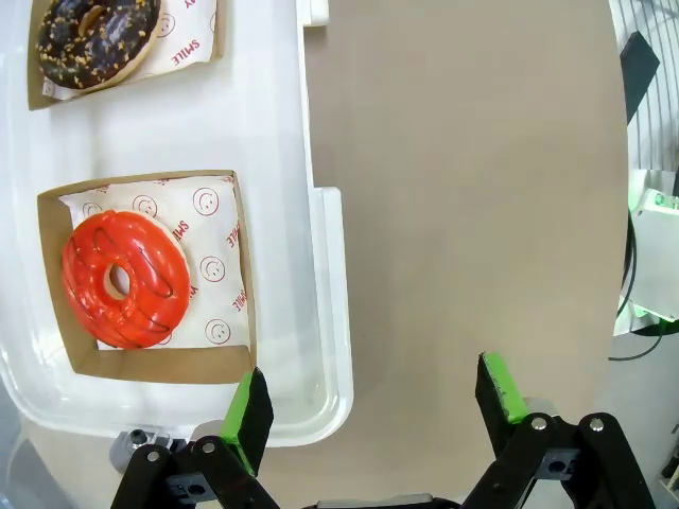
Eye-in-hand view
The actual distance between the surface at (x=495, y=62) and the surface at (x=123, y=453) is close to 379 millimetres.
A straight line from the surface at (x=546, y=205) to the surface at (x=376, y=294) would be 147 millimetres long.
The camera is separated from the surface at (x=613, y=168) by 257 millimetres.
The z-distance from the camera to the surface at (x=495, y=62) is 230 millimetres.
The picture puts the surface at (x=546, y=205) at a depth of 259 millimetres.
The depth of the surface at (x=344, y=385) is 247 millimetres.
